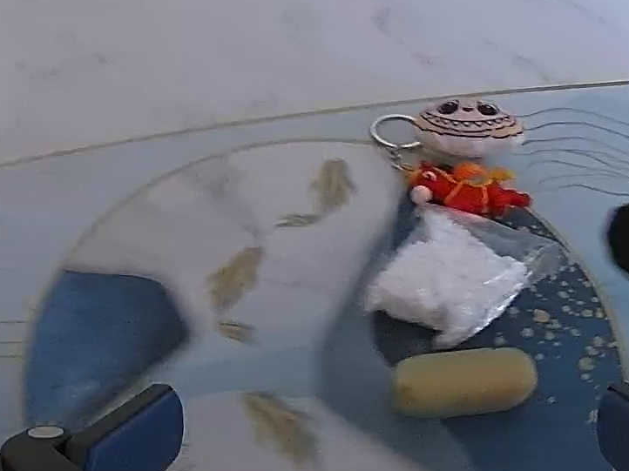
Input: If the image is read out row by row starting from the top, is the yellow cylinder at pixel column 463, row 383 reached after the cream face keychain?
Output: yes
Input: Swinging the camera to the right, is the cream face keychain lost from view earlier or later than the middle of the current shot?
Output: later
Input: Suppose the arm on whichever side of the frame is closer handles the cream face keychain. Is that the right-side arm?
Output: yes
